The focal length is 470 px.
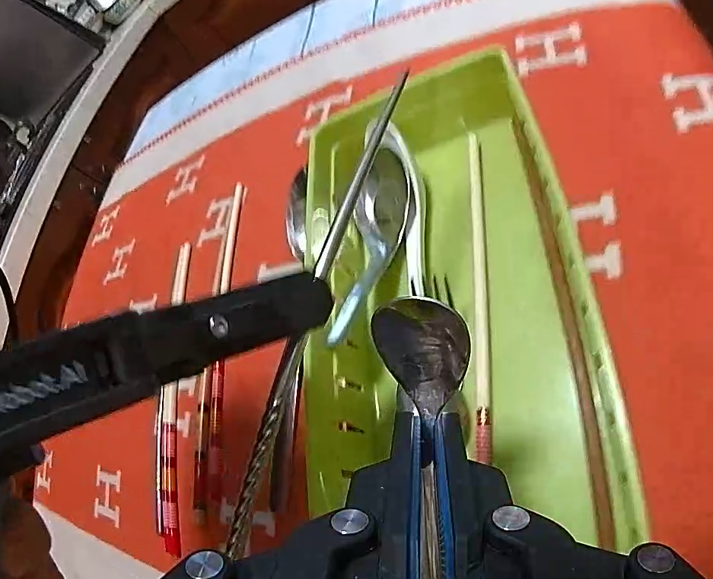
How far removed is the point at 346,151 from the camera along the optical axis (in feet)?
0.869

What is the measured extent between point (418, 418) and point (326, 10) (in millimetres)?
498

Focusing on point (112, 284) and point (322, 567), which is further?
point (112, 284)

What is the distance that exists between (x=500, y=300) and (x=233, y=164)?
11.08 inches

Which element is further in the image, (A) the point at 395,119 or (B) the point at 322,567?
(A) the point at 395,119

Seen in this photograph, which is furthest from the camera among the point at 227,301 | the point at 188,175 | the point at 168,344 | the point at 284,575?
the point at 188,175

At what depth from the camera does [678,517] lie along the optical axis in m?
0.126

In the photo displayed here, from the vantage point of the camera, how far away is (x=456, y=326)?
129 mm

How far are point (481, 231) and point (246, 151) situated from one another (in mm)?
248

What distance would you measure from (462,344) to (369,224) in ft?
0.415

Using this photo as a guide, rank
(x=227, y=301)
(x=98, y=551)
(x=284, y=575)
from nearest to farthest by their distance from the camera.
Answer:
(x=284, y=575) < (x=227, y=301) < (x=98, y=551)

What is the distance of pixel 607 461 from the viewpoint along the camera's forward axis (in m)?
0.149

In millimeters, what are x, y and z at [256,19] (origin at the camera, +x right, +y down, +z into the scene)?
(-217, -540, 817)

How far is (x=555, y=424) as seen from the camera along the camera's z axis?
16.8 cm

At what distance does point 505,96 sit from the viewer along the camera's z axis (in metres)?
0.233

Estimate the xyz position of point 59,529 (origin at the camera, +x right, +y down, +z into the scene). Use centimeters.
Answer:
(-30.7, 22.8, 35.2)

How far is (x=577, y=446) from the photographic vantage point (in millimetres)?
160

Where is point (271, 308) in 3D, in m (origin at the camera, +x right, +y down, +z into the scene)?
(-0.025, 0.005, 0.134)

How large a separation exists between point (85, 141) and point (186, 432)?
1.951 feet

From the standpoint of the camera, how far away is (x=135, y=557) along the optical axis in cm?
27.5

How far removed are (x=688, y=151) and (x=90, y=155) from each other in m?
0.783

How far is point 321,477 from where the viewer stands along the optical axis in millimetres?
171

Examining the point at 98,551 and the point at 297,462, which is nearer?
the point at 297,462
